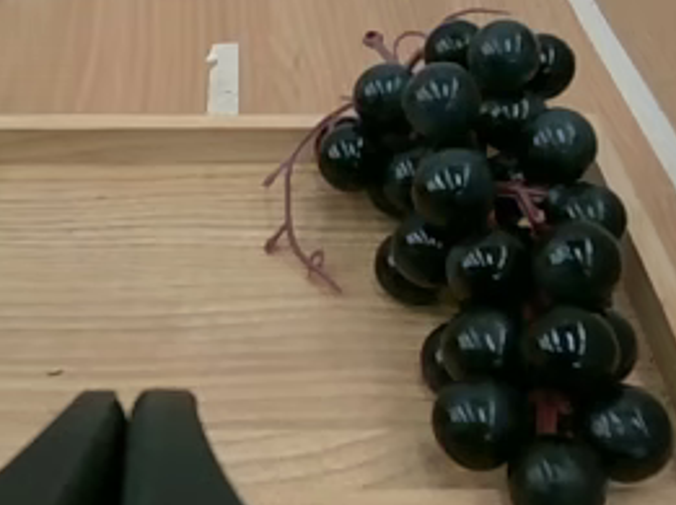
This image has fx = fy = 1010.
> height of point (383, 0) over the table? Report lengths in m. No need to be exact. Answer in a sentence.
Relative to the table, the height of point (383, 0) is 0.00 m.
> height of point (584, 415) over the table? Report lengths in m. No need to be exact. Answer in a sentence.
Measured up from the table, point (584, 415) is at 0.04 m.
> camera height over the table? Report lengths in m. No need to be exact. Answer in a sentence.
The camera is 0.22 m above the table.
